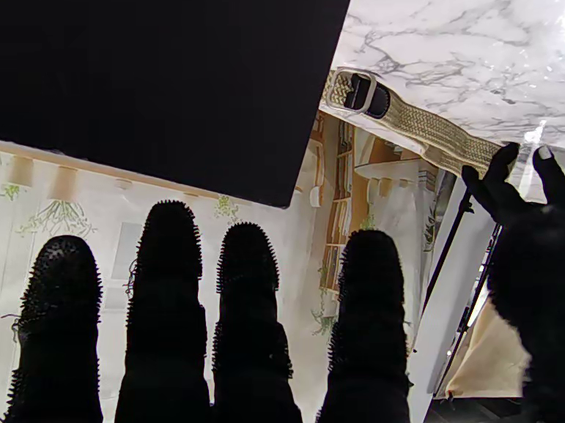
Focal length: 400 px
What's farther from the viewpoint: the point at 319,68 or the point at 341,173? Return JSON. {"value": "point at 341,173"}
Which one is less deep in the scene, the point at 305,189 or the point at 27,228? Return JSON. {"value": "point at 27,228"}
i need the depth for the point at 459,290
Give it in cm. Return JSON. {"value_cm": 220.6}
